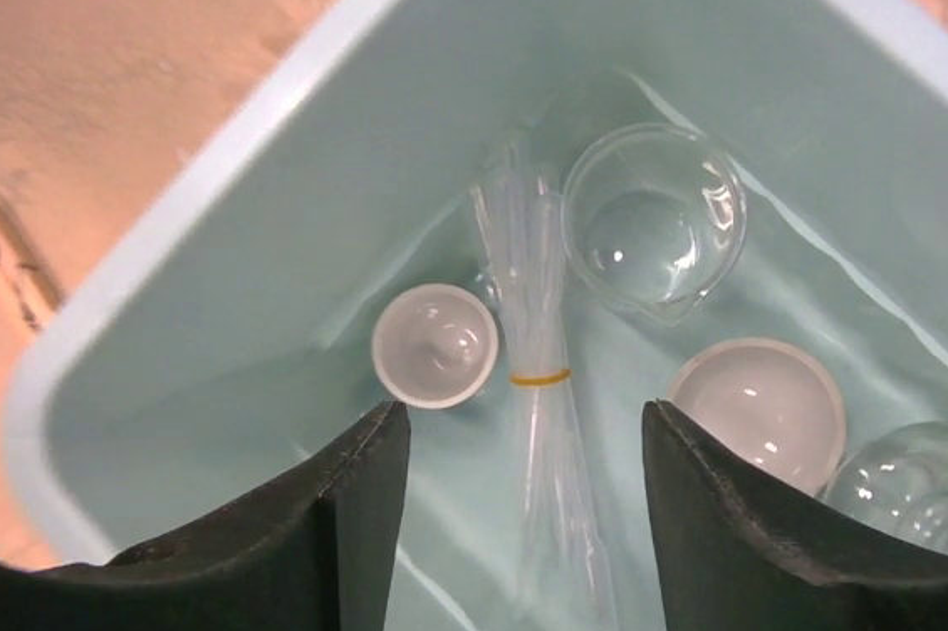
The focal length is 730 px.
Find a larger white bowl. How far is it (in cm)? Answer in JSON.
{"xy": [759, 406], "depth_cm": 27.0}
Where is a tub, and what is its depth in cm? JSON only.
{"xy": [143, 297], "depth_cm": 16.6}
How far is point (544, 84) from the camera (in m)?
0.240
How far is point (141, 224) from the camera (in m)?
0.163
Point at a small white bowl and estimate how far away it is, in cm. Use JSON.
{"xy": [437, 348], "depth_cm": 26.7}
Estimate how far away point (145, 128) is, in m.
0.320
